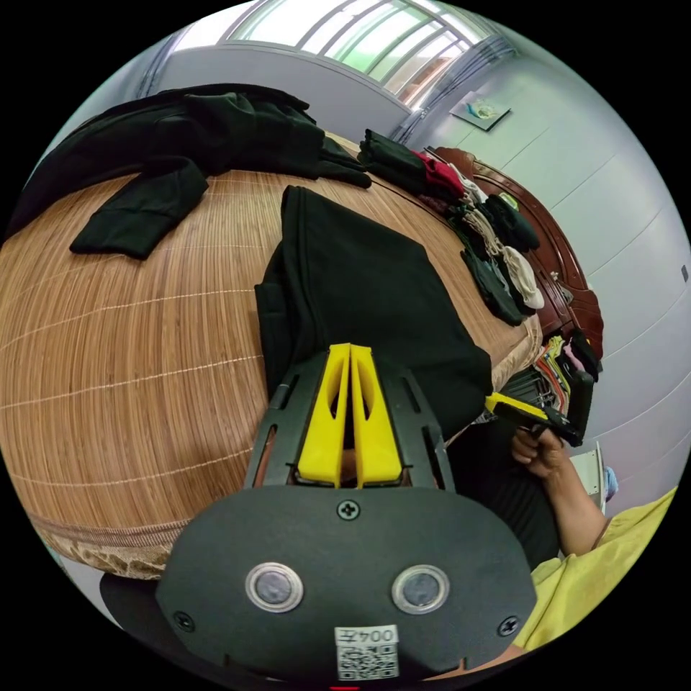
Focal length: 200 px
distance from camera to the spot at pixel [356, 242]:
23.0 cm.
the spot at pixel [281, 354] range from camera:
14.2 cm.
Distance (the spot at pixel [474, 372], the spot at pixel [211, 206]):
43.6 cm.
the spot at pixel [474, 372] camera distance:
25.9 cm.
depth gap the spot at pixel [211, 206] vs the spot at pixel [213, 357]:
5.8 cm.
